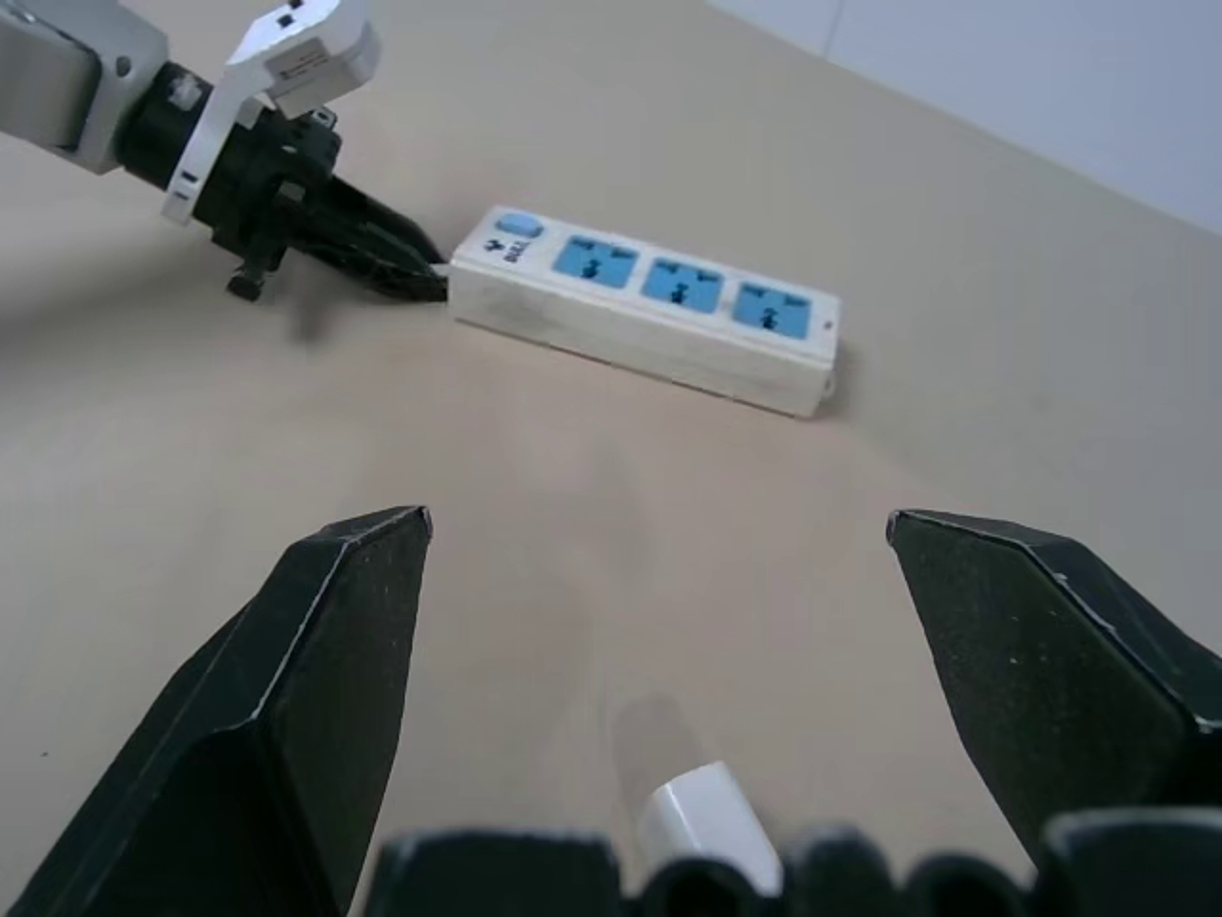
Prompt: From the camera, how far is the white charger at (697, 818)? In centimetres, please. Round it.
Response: 19 cm

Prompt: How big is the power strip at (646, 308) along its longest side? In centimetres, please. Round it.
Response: 18 cm

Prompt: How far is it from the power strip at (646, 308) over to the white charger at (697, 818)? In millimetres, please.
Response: 215 mm

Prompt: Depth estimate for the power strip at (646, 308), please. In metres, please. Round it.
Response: 0.33 m

